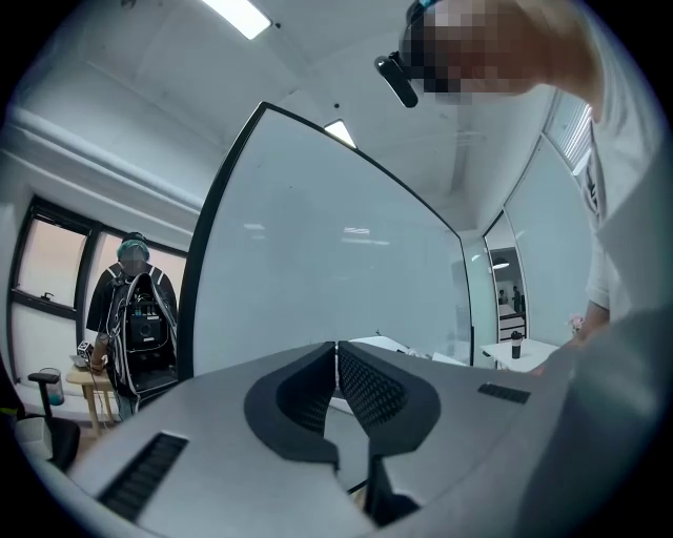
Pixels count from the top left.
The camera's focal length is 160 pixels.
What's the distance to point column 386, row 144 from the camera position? 1.87 metres or so.
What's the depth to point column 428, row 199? 2.86 metres from the camera.
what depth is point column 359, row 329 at Its depth is about 0.28 metres.
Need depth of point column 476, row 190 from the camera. Maybe 2.05 metres.
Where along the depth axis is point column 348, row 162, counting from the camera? Around 0.35 metres.
